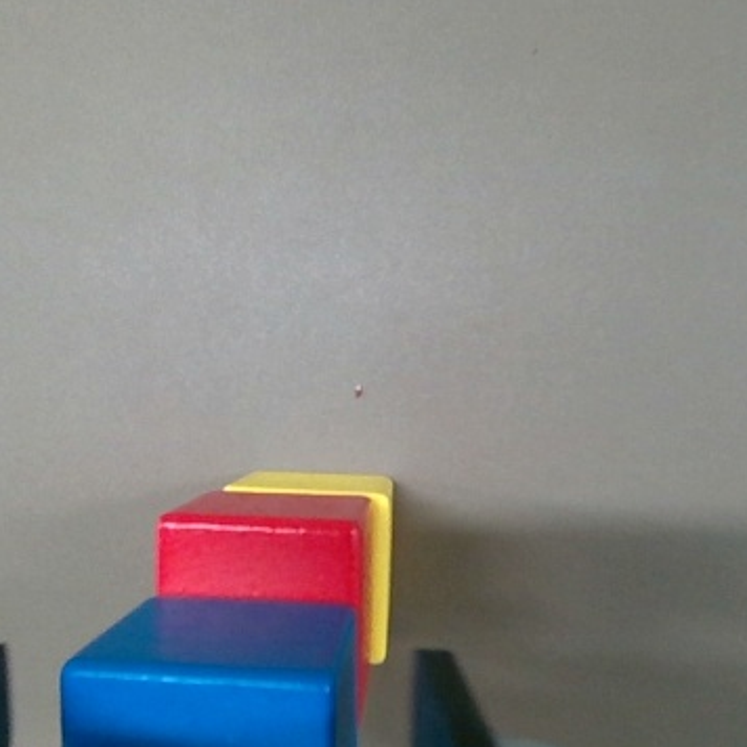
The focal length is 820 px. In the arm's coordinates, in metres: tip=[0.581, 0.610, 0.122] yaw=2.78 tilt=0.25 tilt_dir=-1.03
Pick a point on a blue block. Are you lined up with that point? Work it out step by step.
Blue block: at (208, 712)
Going straight down, the gripper lands at: (218, 680)
Gap right in the image: about 0.006 m
Gap up in the image: about 0.003 m
Image right, in the arm's axes = (cos(yaw), sin(yaw)) = (cos(2.78), sin(2.78)) = (-0.935, 0.354)
Image up, in the arm's axes = (-sin(yaw), cos(yaw)) = (-0.354, -0.935)
Move = gap right * image right + gap up * image up = 0.006 * (-0.935, 0.354) + 0.003 * (-0.354, -0.935) = (-0.007, -0.001) m
Target = tip + move = (0.581, 0.610) + (-0.007, -0.001) = (0.574, 0.609) m
Length of the move = sqrt((-0.007)^2 + (-0.001)^2) = 0.007 m
Lined up (within 0.02 m)? 0.007 < 0.02, so yes
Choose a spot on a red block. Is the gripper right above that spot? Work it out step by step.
Red block: at (278, 548)
Going straight down, the gripper lands at: (218, 680)
Gap right in the image: about 0.009 m
Gap up in the image: about 0.024 m
Image right, in the arm's axes = (cos(yaw), sin(yaw)) = (cos(2.78), sin(2.78)) = (-0.935, 0.354)
Image up, in the arm's axes = (-sin(yaw), cos(yaw)) = (-0.354, -0.935)
Move = gap right * image right + gap up * image up = 0.009 * (-0.935, 0.354) + 0.024 * (-0.354, -0.935) = (-0.017, -0.019) m
Target = tip + move = (0.581, 0.610) + (-0.017, -0.019) = (0.564, 0.591) m
Length of the move = sqrt((-0.017)^2 + (-0.019)^2) = 0.025 m
Lined up (within 0.02 m)? 0.025 >= 0.02, so no
